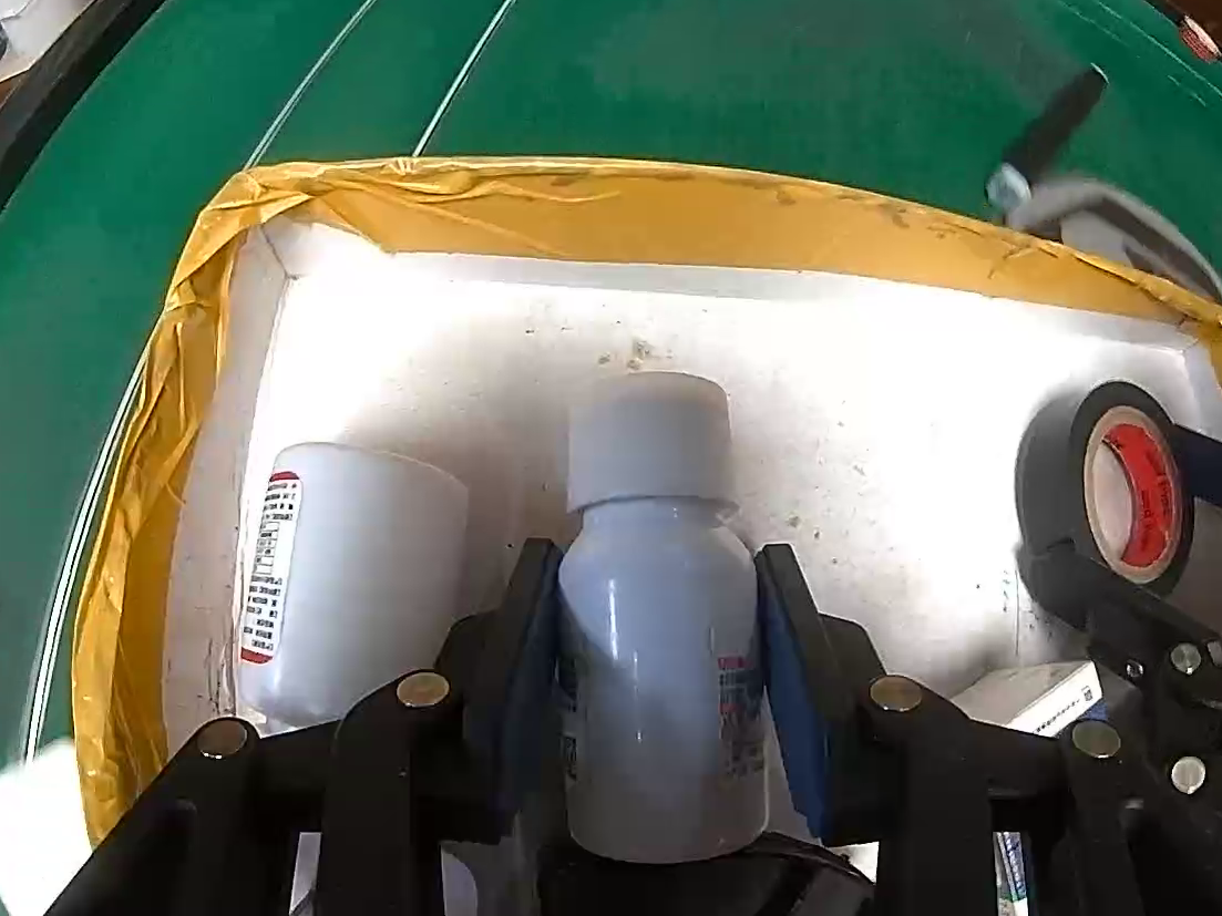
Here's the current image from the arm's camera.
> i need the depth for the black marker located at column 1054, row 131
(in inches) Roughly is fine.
approx. 8 in
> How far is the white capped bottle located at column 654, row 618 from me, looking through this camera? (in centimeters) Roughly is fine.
approx. 9 cm
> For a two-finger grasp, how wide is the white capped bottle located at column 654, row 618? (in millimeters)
approx. 29 mm
